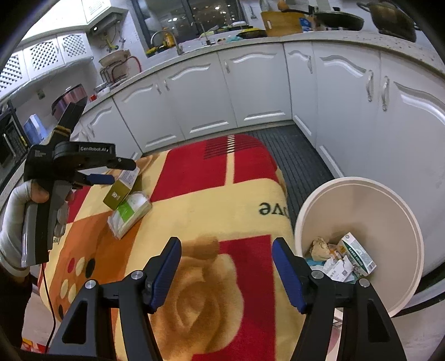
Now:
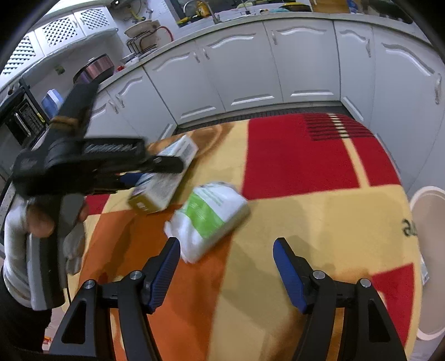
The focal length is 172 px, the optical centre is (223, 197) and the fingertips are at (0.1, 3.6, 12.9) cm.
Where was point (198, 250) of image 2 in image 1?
[121, 229]
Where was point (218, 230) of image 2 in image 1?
[131, 217]
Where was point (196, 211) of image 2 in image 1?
[123, 208]
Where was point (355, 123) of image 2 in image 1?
[247, 139]
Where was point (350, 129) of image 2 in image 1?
[238, 145]
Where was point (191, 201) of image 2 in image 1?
[121, 203]
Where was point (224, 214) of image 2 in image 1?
[135, 208]
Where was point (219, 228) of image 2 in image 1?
[132, 216]
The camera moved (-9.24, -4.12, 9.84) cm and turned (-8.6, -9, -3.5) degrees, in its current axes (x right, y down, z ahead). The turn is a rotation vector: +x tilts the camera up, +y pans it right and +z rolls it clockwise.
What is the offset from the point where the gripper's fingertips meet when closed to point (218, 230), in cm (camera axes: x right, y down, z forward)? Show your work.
Match in image 1: (131, 217)
Lens distortion: too large to triangulate
Depth: about 14.5 cm
Right of the camera = (x - centre x) * depth / focal length = (218 - 223) * 14.5 / 172 = -0.4 cm
Down from the camera = (y - centre y) * depth / focal length = (230 - 197) * 14.5 / 172 = 2.8 cm
Offset = (right, down, depth) - fingertips = (-0.4, 2.8, 14.5) - (0.1, 3.6, 12.9) = (-0.5, -0.8, 1.6) cm
Between the fingers? no
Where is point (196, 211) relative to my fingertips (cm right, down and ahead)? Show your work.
Match in image 1: (123, 208)
Lens distortion: too large to triangulate
Depth: about 15.3 cm
Right of the camera = (x - centre x) * depth / focal length = (196 - 223) * 15.3 / 172 = -2.4 cm
Down from the camera = (y - centre y) * depth / focal length = (211 - 197) * 15.3 / 172 = 1.2 cm
Offset = (right, down, depth) - fingertips = (-2.4, 1.2, 15.3) - (0.1, 3.6, 12.9) = (-2.5, -2.4, 2.4) cm
Between the fingers? no
